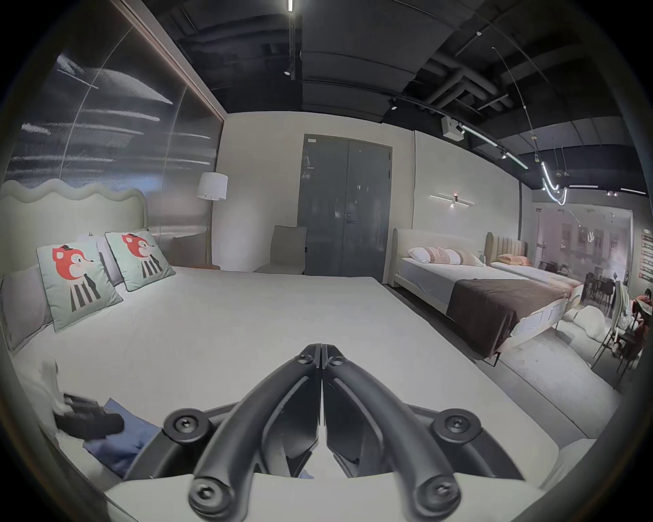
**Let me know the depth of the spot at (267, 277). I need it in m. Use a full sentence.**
The z-distance from the camera to the spot at (267, 277) is 1.23 meters.

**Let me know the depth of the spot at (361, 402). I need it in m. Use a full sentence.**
The z-distance from the camera to the spot at (361, 402) is 0.06 meters.

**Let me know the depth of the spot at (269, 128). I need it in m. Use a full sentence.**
The z-distance from the camera to the spot at (269, 128) is 2.49 meters.

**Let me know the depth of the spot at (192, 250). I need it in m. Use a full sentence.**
The z-distance from the camera to the spot at (192, 250) is 2.17 meters.

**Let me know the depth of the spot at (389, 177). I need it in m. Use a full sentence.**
The z-distance from the camera to the spot at (389, 177) is 2.86 meters.

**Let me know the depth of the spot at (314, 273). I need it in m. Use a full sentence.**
The z-distance from the camera to the spot at (314, 273) is 2.99 meters.

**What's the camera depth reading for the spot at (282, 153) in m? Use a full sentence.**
The estimated depth of the spot at (282, 153) from the camera is 2.60 meters.

